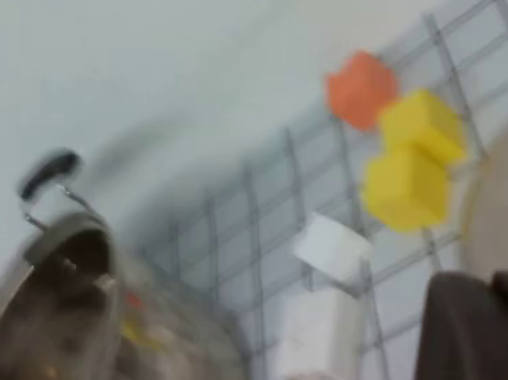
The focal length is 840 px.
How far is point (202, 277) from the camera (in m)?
0.69
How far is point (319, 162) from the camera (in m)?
0.65
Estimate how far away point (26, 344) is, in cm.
65.9
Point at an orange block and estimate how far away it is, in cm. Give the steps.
Position in the image: (363, 87)
Opposite edges: (338, 116), (383, 65)
Size in pixels = √((383 - 338)² + (116 - 65)²) = 68 px
Physical size ≈ 4.9 cm
Distance = focal length · physical size / size in pixels = 840 · 4.9 / 68 = 60.5 cm
